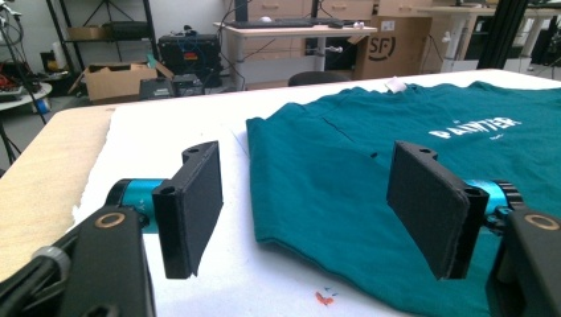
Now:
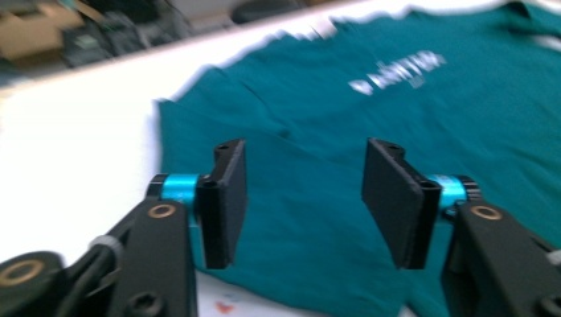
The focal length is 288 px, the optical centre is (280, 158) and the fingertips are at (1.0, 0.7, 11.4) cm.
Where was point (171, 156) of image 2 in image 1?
[269, 161]
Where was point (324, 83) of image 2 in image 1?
[402, 128]
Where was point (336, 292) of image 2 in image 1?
[452, 302]
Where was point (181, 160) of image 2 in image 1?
[278, 165]
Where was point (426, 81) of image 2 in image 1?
[508, 138]
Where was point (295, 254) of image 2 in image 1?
[396, 260]
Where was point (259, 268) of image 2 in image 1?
[360, 266]
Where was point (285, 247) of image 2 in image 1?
[383, 252]
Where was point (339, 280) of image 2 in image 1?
[450, 291]
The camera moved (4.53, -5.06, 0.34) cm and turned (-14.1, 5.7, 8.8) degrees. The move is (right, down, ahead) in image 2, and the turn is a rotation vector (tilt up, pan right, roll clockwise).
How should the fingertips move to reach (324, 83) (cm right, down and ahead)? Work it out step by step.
Match in image 1: (402, 128)
Lens distortion: small
Corrected for the turn = (402, 128) rotated by (14.1, -5.7, -8.8) degrees = (365, 38)
Disparity in y = 38 − 83 = -45 px
Pixels from centre = 38 − 158 = -120 px
Depth = (focal length × move down − pixels from centre × move ahead) ÷ disparity = (288 × (-5.06) − (-120) × 0.34) ÷ (-45) = (-1457.28 − (-40.8)) ÷ (-45) = -1416.48 ÷ (-45) = 31.5 cm
Right of the camera = (x − centre x) × depth ÷ focal length = (324 − 280) × 31.5 ÷ 288 = 4.8 cm
Down from the camera = (y − centre y) × depth ÷ focal length = (83 − 158) × 31.5 ÷ 288 = -8.2 cm
Offset = (right, down, depth) − fingertips = (4.8, -8.2, 31.5) − (1.0, 0.7, 11.4) = (3.8, -8.9, 20.1) cm
Would the fingertips close on that exact spot? no
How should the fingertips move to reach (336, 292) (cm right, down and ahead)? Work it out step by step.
Match in image 1: (452, 302)
Lens distortion: small
Corrected for the turn = (452, 302) rotated by (14.1, -5.7, -8.8) degrees = (417, 195)
Disparity in y = 195 − 292 = -97 px
Pixels from centre = 195 − 158 = 37 px
Depth = (focal length × move down − pixels from centre × move ahead) ÷ disparity = (288 × (-5.06) − 37 × 0.34) ÷ (-97) = (-1457.28 − 12.58) ÷ (-97) = -1469.86 ÷ (-97) = 15.2 cm
Right of the camera = (x − centre x) × depth ÷ focal length = (336 − 280) × 15.2 ÷ 288 = 3.0 cm
Down from the camera = (y − centre y) × depth ÷ focal length = (292 − 158) × 15.2 ÷ 288 = 7.1 cm
Offset = (right, down, depth) − fingertips = (3.0, 7.1, 15.2) − (1.0, 0.7, 11.4) = (2.0, 6.4, 3.8) cm
Would the fingertips close on that exact spot? no
